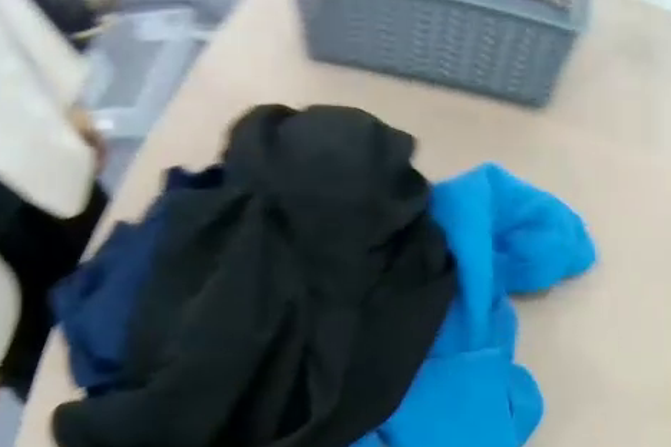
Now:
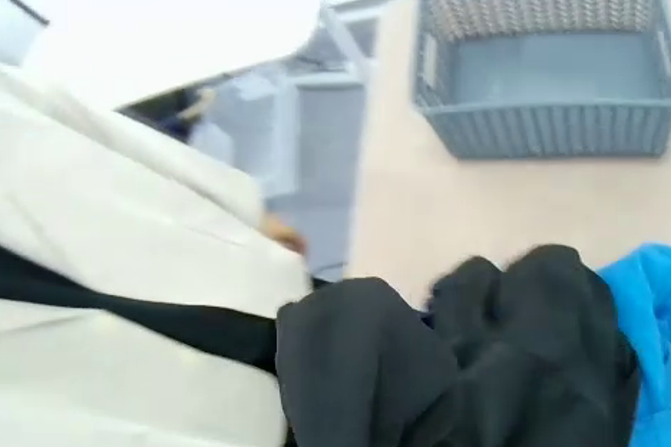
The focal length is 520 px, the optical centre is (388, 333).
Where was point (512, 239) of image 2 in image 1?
hidden
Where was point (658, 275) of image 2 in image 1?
[506, 198]
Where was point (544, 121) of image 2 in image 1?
[417, 17]
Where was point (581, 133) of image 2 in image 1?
[454, 48]
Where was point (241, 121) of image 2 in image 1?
[129, 56]
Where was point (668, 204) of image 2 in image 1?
[535, 153]
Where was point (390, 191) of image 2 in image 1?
[227, 74]
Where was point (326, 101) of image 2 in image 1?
hidden
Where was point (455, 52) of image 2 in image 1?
out of view
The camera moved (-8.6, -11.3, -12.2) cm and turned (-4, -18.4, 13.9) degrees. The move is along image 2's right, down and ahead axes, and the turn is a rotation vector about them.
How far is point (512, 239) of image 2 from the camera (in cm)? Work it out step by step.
Match in image 1: hidden, so can't triangulate
Estimated depth ≈ 60.2 cm
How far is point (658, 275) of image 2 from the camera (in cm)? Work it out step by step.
Match in image 1: (506, 198)
Lens distortion: too large to triangulate
Estimated depth ≈ 46.8 cm
